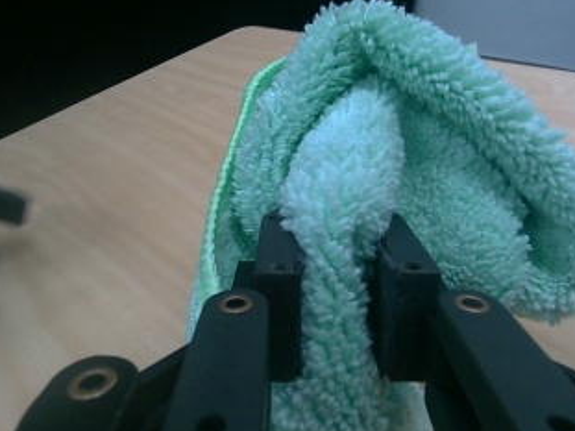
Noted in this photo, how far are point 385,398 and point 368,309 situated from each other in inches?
0.78

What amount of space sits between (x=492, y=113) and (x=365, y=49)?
0.109 ft

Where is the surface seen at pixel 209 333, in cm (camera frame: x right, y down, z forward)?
(-1.2, 1.8, 6.3)

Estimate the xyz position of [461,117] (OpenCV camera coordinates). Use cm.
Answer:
(4.0, -2.3, 9.2)

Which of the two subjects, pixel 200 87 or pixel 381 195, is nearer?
pixel 381 195

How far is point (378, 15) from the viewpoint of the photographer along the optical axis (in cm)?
9.4

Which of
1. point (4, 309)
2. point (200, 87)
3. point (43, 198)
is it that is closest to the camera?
point (4, 309)

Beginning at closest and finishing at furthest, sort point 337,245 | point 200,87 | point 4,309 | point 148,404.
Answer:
point 148,404, point 337,245, point 4,309, point 200,87

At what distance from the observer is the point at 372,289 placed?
8.6 centimetres

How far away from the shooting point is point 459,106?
91 mm

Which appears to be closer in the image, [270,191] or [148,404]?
[148,404]

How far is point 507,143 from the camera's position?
0.292ft

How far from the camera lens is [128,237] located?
291 mm

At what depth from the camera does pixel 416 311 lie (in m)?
0.074

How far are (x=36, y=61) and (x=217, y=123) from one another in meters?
0.356

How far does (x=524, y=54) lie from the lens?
4.074 feet

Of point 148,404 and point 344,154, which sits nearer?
point 148,404

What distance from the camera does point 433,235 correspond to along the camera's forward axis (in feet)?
0.323

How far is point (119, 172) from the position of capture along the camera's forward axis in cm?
36.0

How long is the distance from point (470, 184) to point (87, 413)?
89mm

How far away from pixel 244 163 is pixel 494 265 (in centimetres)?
6.7

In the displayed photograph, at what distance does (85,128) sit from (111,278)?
9.84 inches

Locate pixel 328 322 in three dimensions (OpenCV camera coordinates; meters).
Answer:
(0.008, 0.022, 0.081)
